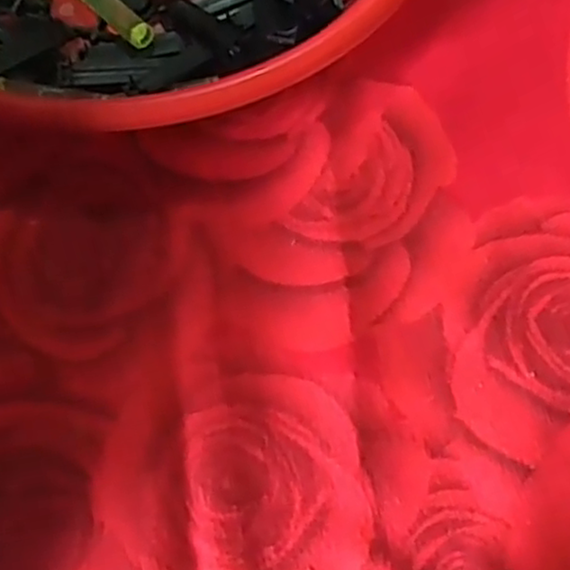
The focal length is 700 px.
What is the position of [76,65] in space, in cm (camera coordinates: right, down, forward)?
(-7.9, -8.3, 26.3)

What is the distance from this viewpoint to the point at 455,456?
21.3 cm

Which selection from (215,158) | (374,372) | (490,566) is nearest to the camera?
(490,566)

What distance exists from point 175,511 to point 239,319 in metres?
0.062

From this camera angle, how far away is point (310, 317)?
0.228 metres

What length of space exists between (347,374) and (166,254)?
7.3 cm

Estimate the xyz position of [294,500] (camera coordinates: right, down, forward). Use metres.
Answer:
(0.003, 0.064, 0.209)

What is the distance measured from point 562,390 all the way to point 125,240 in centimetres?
15.0

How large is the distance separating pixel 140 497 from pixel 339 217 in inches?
4.35

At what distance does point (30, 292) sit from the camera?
23.1cm

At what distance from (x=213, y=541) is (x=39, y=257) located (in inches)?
4.30

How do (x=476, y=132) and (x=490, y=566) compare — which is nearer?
(x=490, y=566)

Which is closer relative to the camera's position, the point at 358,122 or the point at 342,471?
the point at 342,471

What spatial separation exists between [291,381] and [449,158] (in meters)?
0.100

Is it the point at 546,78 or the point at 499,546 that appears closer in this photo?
the point at 499,546

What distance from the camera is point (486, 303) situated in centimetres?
23.1

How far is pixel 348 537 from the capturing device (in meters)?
0.205

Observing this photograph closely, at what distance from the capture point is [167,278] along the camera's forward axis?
234 mm

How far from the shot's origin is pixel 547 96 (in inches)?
10.31

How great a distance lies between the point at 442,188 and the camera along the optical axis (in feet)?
0.817

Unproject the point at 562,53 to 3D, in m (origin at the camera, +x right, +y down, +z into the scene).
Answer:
(0.104, -0.087, 0.265)

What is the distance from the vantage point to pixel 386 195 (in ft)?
0.806

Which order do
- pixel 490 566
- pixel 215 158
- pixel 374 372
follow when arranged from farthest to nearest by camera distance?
pixel 215 158, pixel 374 372, pixel 490 566
